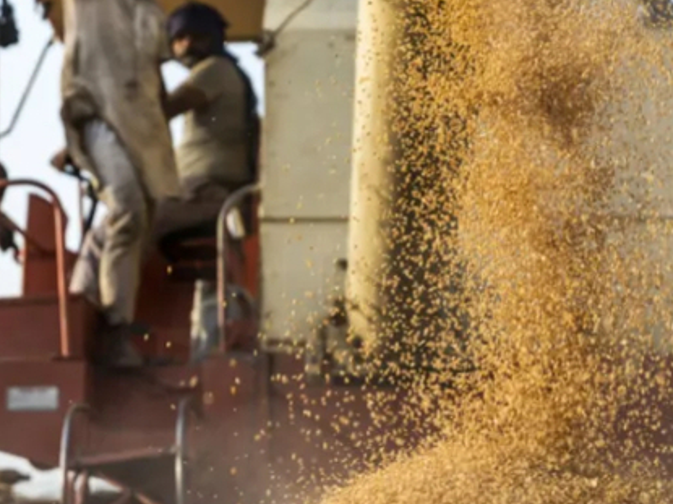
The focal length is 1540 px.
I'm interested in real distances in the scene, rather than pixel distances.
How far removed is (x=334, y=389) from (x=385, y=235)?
2.00ft

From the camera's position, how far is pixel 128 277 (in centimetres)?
502

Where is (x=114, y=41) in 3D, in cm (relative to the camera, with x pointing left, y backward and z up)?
(73, -509, 70)

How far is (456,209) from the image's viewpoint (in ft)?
12.4

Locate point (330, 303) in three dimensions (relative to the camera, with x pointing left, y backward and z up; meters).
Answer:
(0.02, -4.50, -0.15)

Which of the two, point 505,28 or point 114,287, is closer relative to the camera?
point 505,28

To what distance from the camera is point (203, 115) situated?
17.7ft

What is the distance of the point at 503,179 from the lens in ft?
11.9

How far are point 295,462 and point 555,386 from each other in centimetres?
121

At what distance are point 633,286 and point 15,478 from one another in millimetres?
3011

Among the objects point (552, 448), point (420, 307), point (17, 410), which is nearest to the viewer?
point (552, 448)

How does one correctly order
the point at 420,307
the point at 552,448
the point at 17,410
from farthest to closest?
the point at 17,410, the point at 420,307, the point at 552,448

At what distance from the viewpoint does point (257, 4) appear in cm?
619

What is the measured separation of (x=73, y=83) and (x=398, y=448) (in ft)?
5.57

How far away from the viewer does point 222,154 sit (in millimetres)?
5398

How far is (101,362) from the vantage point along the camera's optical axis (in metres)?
4.94

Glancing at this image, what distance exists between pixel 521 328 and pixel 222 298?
137cm

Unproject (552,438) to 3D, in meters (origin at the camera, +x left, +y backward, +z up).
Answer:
(-0.47, -3.35, -0.40)

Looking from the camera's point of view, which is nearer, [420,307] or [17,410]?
[420,307]

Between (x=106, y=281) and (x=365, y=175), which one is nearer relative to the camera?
(x=365, y=175)

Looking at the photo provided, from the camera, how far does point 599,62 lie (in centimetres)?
371

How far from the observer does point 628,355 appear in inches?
146

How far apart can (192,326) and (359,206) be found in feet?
3.71
